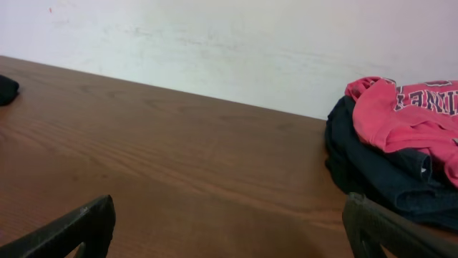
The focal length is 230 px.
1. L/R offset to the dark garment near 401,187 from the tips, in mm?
Probably 217 millimetres right.
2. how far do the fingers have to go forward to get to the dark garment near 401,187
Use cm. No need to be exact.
The dark garment near 401,187: 16 centimetres.
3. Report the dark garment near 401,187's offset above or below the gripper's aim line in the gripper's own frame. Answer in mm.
The gripper should go 115 millimetres down.
